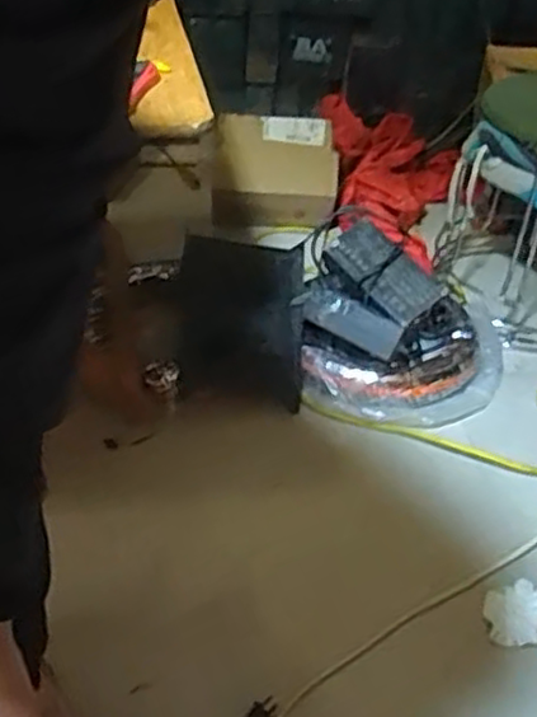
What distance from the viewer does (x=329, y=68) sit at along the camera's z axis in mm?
1939

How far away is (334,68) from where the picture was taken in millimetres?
1932

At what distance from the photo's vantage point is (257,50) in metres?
1.898

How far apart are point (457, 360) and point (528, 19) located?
0.839m

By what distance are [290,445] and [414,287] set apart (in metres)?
0.363

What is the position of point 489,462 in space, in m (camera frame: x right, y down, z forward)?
(0.336, 0.155, 1.268)

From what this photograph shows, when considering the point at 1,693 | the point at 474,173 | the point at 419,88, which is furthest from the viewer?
the point at 419,88

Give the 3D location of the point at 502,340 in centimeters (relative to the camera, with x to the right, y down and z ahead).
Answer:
(41.1, -3.6, 145.7)

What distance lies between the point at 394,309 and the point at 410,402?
0.176 meters

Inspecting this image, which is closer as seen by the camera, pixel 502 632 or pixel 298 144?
pixel 502 632

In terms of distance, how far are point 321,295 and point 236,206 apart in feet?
1.397

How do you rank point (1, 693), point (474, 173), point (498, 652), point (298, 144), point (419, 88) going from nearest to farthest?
point (1, 693), point (498, 652), point (474, 173), point (298, 144), point (419, 88)

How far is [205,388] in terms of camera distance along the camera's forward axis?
1288mm

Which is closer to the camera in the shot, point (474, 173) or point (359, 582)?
point (359, 582)

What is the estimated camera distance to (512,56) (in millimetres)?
1700

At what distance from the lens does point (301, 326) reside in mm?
1363

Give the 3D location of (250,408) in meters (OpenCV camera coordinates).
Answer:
(-0.028, 0.075, 1.280)

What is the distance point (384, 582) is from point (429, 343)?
481mm

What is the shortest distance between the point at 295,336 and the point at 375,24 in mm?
933

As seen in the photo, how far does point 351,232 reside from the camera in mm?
1456

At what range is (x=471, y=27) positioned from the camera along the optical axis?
1.792 m

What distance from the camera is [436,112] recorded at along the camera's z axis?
1.845 m
